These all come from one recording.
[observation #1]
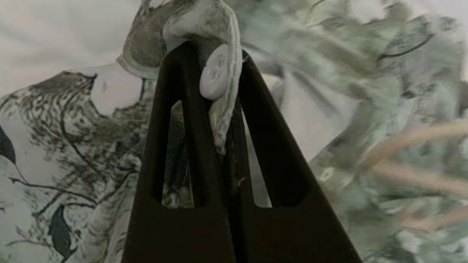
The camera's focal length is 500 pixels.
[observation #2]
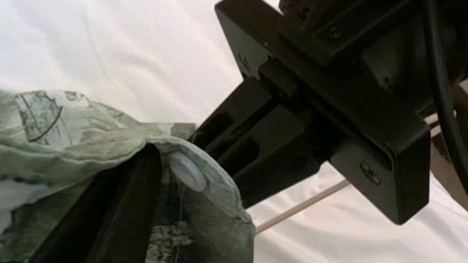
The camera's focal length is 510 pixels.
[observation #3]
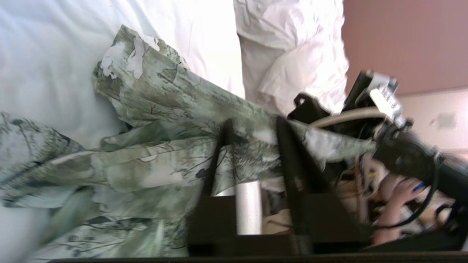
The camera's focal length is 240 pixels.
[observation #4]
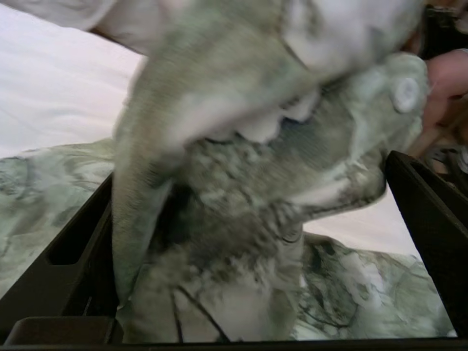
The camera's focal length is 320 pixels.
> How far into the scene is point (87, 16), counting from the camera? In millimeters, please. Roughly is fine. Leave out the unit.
736
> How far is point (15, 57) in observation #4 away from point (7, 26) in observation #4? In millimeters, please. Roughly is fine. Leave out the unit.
65
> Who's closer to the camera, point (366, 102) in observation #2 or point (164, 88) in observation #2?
point (366, 102) in observation #2
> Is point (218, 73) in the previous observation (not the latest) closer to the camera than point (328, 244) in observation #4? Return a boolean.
False
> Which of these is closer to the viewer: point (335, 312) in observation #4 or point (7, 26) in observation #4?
point (335, 312) in observation #4
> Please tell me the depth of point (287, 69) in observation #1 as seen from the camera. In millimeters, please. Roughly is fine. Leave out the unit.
338
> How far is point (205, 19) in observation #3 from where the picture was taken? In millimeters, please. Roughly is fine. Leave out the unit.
541
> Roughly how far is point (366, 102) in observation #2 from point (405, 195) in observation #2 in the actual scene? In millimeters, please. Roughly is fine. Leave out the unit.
37
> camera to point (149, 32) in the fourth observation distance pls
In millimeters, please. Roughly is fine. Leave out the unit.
866
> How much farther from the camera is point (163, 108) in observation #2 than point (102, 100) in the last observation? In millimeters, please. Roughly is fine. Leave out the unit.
81
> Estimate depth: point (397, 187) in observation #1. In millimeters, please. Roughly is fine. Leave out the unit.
342
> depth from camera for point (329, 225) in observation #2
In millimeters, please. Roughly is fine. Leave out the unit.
466
